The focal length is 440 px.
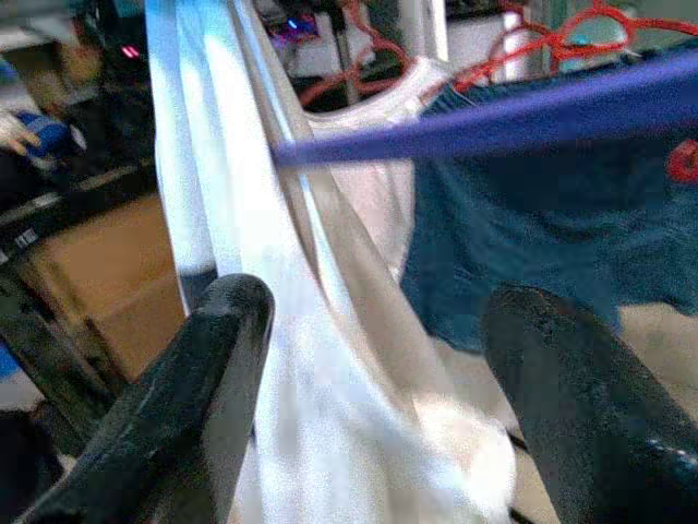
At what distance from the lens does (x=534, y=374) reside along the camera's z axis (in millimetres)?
81

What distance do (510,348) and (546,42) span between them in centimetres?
44.3

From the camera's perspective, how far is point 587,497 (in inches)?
2.58

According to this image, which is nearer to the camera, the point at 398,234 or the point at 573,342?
the point at 573,342

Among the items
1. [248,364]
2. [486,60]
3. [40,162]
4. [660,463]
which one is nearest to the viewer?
[660,463]

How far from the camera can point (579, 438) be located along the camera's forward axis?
66mm

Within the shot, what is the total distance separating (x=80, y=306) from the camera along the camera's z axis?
3.330 ft

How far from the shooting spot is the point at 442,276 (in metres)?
0.558

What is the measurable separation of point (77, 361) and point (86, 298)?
158mm

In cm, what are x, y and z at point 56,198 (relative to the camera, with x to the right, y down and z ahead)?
(-62.6, -12.6, 94.8)

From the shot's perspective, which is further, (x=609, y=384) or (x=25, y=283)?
(x=25, y=283)

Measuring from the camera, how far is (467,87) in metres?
0.463

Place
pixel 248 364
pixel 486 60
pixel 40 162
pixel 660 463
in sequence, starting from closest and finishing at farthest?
1. pixel 660 463
2. pixel 248 364
3. pixel 486 60
4. pixel 40 162

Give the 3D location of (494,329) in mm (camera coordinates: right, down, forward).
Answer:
(33, 16, 99)

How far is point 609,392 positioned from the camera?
0.062 metres

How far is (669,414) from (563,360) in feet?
0.051

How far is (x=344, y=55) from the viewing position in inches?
26.64

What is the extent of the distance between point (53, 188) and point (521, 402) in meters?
1.103

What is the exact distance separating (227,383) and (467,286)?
0.523 metres

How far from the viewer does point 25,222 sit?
0.927m

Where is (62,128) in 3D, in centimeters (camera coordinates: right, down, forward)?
(-57.5, -26.0, 89.0)

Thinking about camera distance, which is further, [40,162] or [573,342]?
[40,162]

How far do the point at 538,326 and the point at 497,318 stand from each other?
0.017 m
